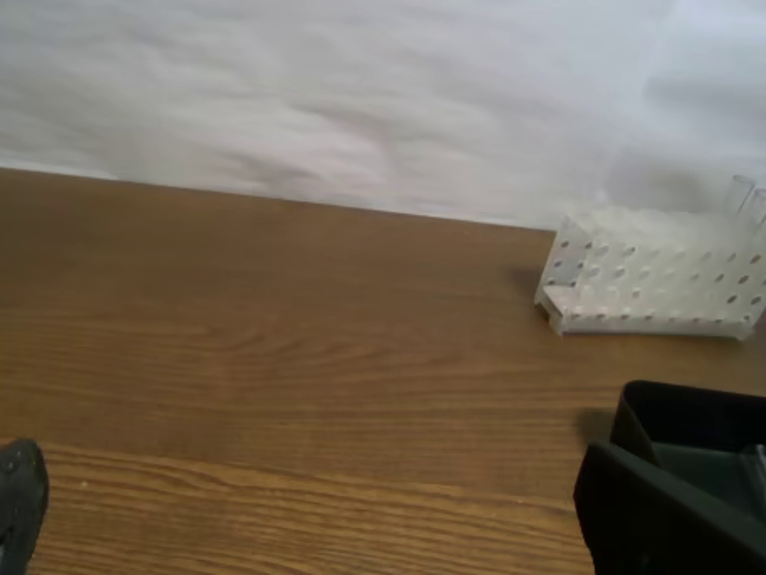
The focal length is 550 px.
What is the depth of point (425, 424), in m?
0.352
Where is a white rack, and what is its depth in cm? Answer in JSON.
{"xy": [652, 271], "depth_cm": 43.9}
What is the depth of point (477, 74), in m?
0.560
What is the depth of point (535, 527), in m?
0.293
